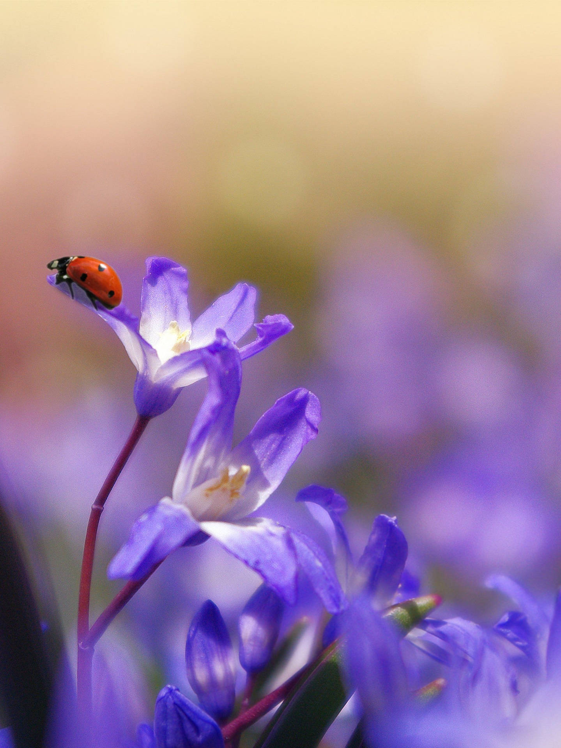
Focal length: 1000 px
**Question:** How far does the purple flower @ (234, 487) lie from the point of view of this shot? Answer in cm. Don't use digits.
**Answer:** Ten centimetres

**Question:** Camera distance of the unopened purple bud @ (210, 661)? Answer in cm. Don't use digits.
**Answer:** Ten centimetres

